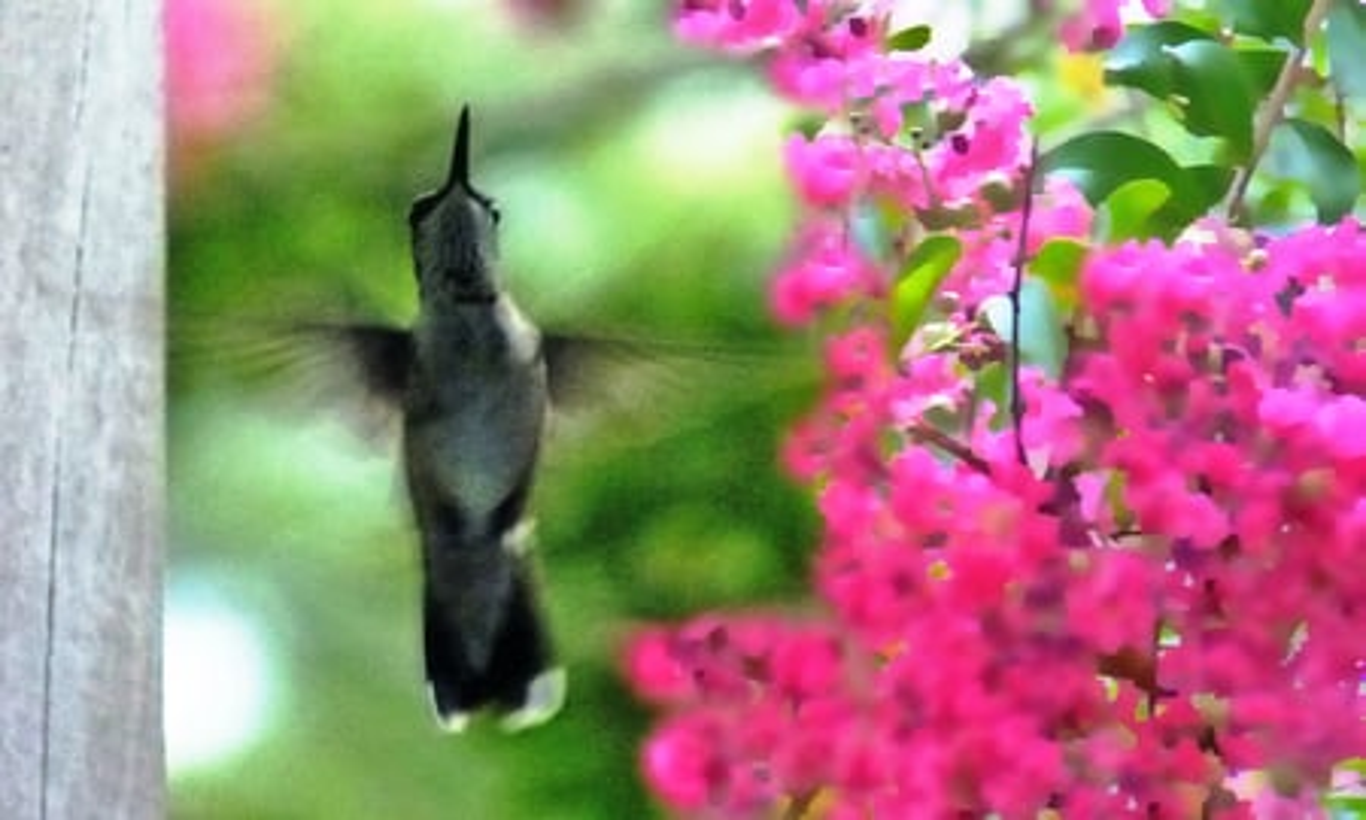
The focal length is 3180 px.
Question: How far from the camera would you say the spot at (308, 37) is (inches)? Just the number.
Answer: 18.3

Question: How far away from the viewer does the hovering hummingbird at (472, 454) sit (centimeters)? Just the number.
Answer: 47.4

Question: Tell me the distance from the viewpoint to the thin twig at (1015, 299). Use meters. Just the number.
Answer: 0.478

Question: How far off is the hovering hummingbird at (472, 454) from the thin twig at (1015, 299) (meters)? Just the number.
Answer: 0.085

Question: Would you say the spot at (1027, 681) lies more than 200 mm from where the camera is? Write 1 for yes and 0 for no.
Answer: 1

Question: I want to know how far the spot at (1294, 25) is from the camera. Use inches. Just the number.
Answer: 19.5

